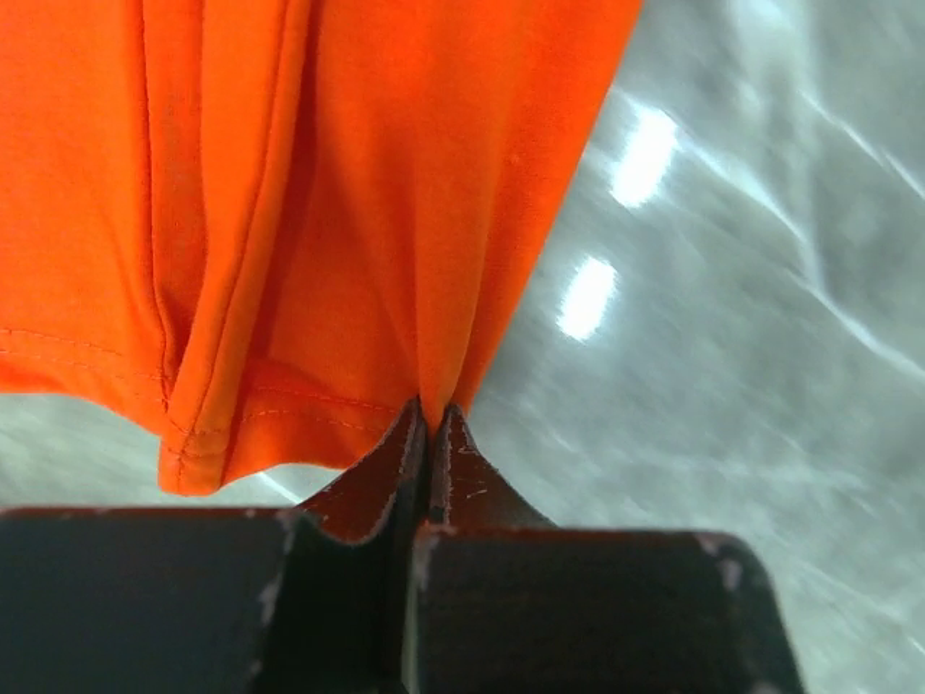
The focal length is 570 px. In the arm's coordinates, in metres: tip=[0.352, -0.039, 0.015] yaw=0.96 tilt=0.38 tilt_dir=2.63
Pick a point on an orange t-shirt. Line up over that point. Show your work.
Orange t-shirt: at (333, 217)
Where the gripper would land: (440, 403)
Offset right in the image ≈ -0.024 m
Offset up in the image ≈ 0.052 m
Image right, in the arm's axes = (cos(yaw), sin(yaw)) = (cos(0.96), sin(0.96)) = (0.574, 0.819)
Image up, in the arm's axes = (-sin(yaw), cos(yaw)) = (-0.819, 0.574)
Move = offset right × image right + offset up × image up = -0.024 × (0.574, 0.819) + 0.052 × (-0.819, 0.574) = (-0.056, 0.010) m
New position = tip + move = (0.352, -0.039) + (-0.056, 0.010) = (0.296, -0.029) m
Length of the move = √((-0.056)² + 0.010²) = 0.057 m
Lined up before moving (within 0.02 m)? 0.057 ≥ 0.02, so no
